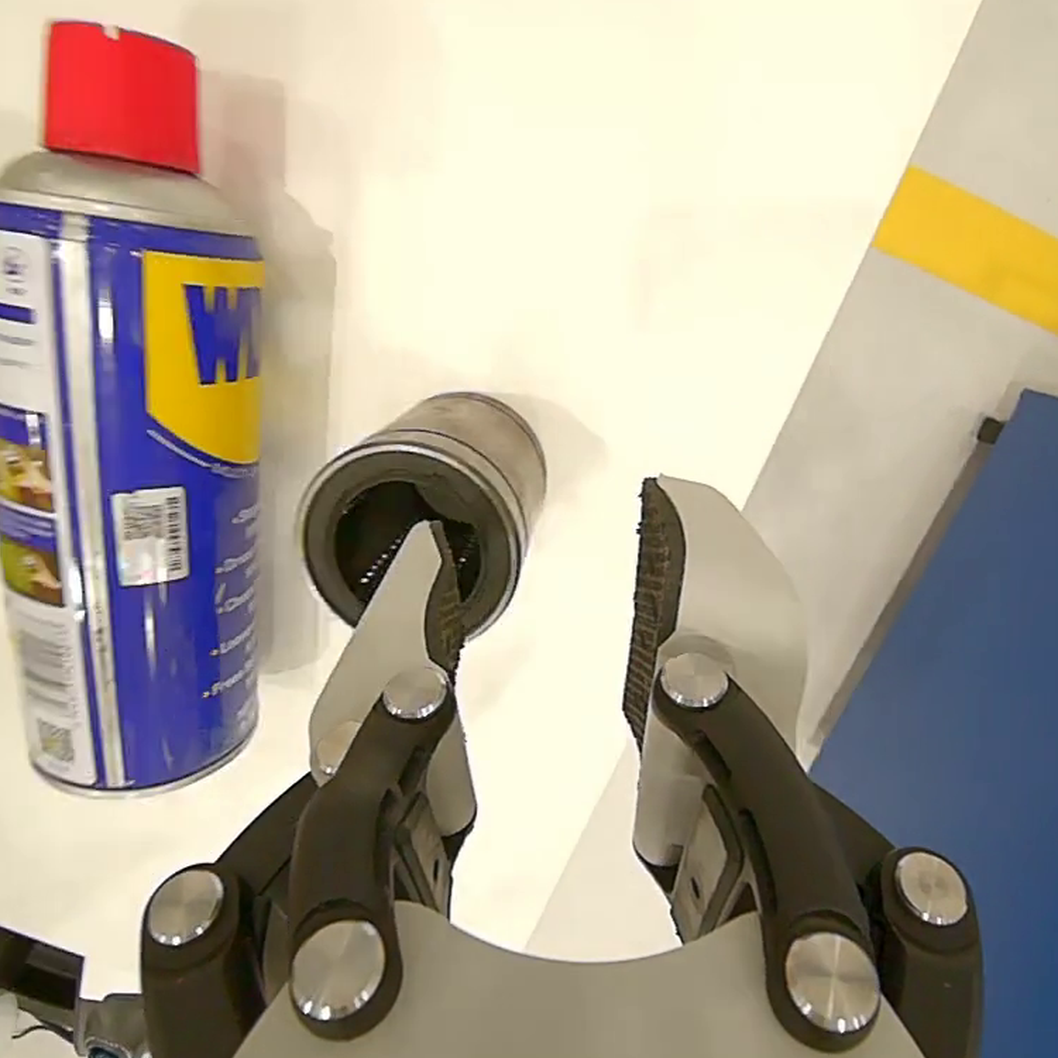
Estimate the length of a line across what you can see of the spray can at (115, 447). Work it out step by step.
Actual size: about 18.3 cm
Opposite edges: (115, 30), (115, 792)
Apparent size = 792 - 30 = 762 px
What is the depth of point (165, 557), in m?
0.167
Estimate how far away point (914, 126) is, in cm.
17.6
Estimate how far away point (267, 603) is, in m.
0.233
